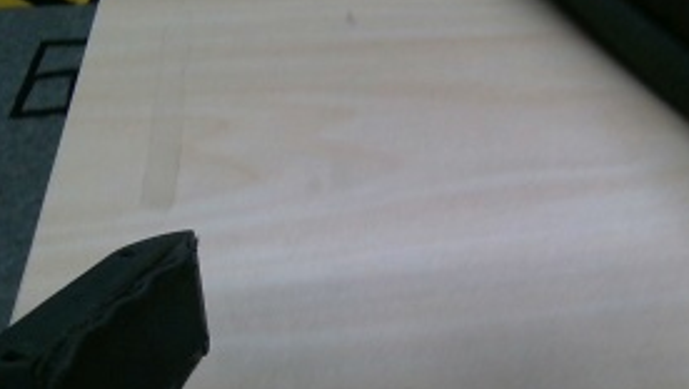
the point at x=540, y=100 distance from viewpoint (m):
0.175
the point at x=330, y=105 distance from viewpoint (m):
0.181
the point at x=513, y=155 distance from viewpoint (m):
0.163
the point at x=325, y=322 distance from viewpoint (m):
0.139
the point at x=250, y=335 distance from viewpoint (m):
0.139
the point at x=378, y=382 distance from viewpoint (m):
0.129
